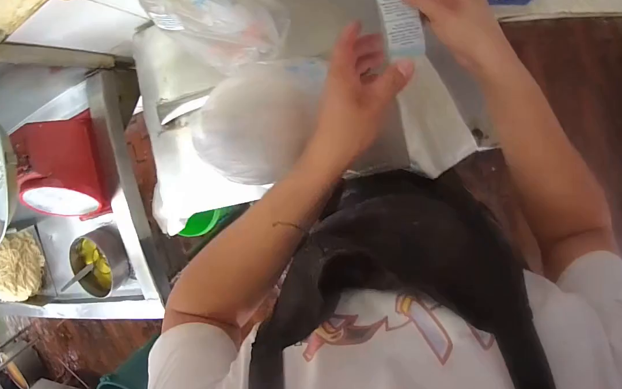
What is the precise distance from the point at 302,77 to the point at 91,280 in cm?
78.1

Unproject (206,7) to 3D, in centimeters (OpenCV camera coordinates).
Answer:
(-10.8, -18.6, 31.0)

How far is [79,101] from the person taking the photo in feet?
2.38

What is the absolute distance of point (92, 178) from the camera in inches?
29.29

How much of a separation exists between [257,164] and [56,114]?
0.79m

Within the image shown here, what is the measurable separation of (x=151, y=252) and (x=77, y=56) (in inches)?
19.76

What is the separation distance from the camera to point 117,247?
0.89 m

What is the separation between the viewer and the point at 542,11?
1.19m

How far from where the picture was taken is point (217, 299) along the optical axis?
1.115 ft

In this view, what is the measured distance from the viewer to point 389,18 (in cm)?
32.3

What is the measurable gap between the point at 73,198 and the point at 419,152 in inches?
29.41

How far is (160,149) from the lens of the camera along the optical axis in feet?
2.13

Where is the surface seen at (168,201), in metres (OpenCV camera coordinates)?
(-0.311, 0.016, 0.730)

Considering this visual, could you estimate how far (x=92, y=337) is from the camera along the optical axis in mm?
2075

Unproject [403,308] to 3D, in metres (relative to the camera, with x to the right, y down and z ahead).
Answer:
(0.067, 0.084, 0.246)

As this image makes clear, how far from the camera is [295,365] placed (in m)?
0.23
